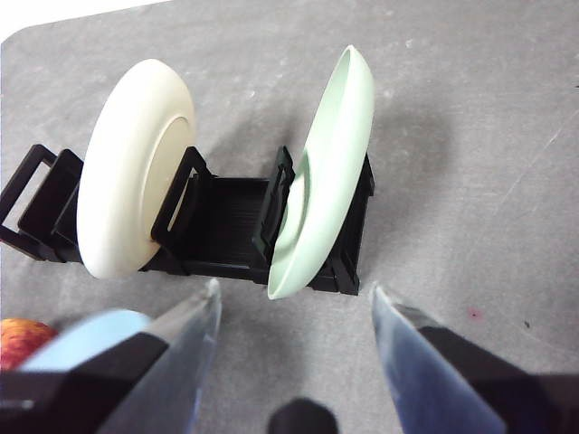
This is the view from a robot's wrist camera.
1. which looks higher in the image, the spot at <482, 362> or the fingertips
the fingertips
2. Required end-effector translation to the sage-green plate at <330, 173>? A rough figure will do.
right: 19 mm; up: 13 mm; forward: 104 mm
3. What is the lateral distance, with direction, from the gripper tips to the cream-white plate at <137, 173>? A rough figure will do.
left: 116 mm
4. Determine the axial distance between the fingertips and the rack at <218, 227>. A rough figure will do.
287 mm
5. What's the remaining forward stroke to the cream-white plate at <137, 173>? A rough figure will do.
174 mm
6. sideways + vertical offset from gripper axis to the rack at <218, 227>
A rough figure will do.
left: 83 mm; down: 97 mm
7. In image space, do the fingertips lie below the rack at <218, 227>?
yes
